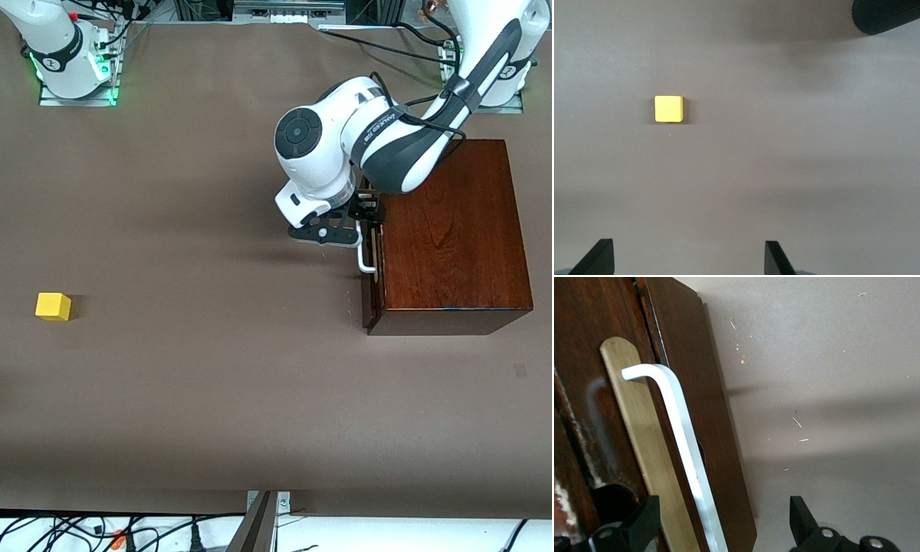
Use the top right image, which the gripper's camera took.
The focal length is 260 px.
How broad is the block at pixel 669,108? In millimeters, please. Roughly 57 millimeters.
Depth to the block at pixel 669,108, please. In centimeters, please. Roughly 49.8 centimeters.
